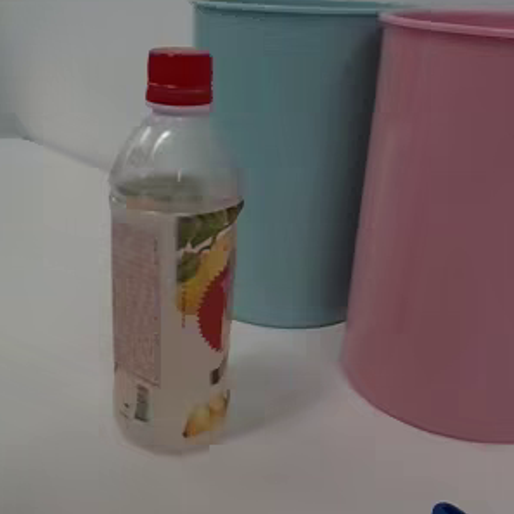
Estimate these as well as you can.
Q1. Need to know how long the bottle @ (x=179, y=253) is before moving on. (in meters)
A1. 0.207 meters

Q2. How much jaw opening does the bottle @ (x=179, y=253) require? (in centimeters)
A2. 6.2 centimeters

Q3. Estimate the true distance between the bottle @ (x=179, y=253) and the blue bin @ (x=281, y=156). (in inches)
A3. 6.4 inches

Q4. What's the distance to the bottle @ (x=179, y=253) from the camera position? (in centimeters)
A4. 32.6 centimeters

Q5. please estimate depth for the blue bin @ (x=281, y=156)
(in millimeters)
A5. 451 millimeters

